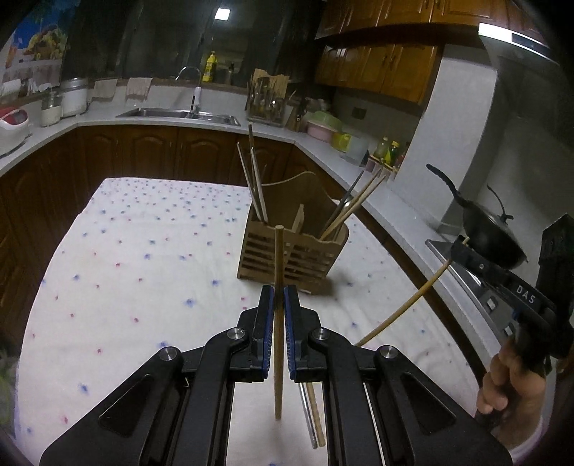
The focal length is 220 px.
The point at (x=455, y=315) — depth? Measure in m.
0.370 metres
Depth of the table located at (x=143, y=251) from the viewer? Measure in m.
0.337 metres
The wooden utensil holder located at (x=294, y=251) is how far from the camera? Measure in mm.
322 millimetres
